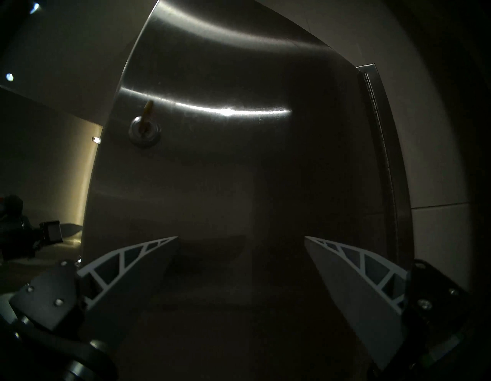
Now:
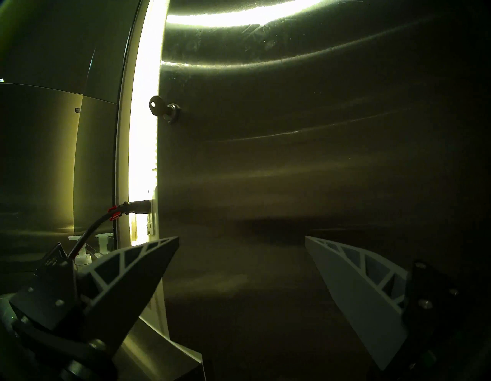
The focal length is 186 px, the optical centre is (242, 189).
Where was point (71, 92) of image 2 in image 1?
[90, 121]
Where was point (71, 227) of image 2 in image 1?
[75, 241]
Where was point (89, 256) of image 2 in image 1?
hidden
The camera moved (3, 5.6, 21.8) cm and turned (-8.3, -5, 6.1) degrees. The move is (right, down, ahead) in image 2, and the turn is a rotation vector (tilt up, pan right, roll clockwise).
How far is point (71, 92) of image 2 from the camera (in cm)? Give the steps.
Match in image 1: (90, 121)
Lens distortion: too large to triangulate
Depth by eye ≈ 78.3 cm
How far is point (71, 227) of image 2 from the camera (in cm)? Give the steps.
Match in image 1: (75, 241)
Lens distortion: too large to triangulate
Depth by eye ≈ 80.9 cm
